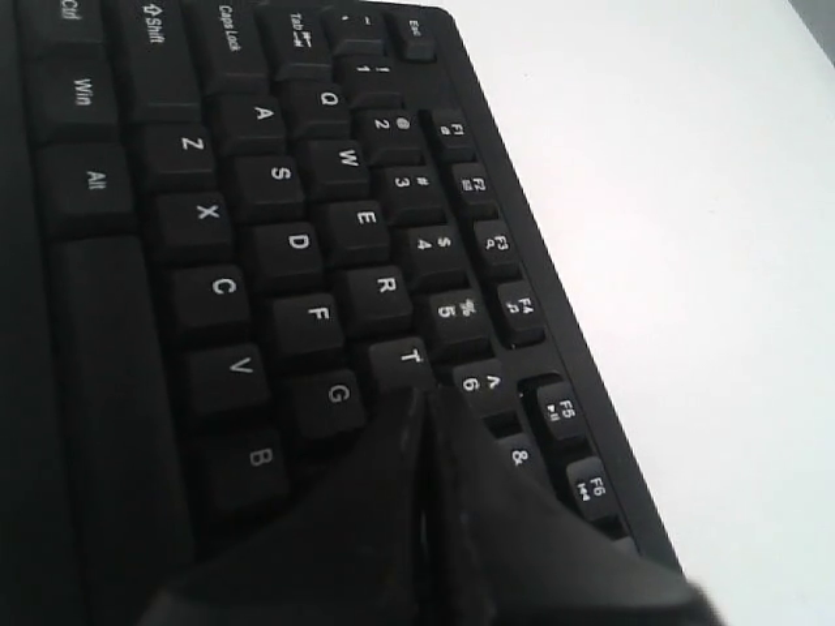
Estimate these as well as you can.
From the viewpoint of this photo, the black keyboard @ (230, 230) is 14.7 centimetres away.
